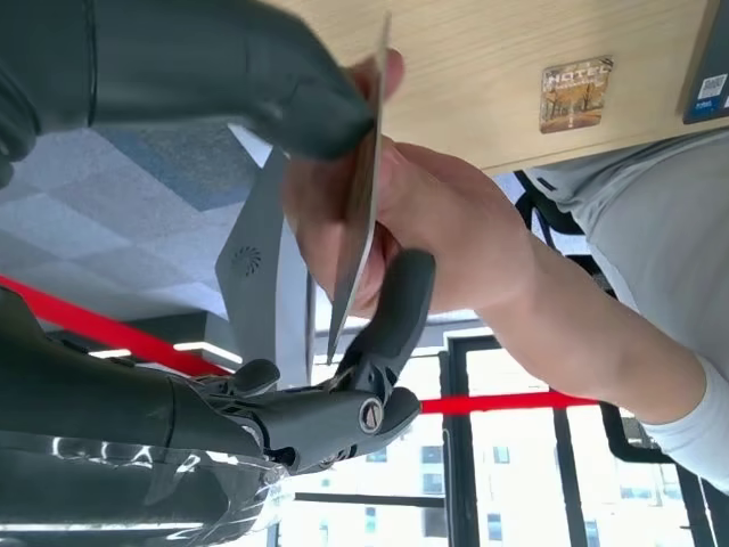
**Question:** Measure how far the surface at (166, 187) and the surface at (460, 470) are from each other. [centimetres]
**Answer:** 260.7 centimetres

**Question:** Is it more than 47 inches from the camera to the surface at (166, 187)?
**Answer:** yep

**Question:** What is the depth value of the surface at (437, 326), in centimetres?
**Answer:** 386.2 centimetres

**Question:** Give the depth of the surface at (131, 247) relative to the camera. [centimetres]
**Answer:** 253.9 centimetres

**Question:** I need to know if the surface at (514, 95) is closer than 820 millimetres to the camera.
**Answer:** yep

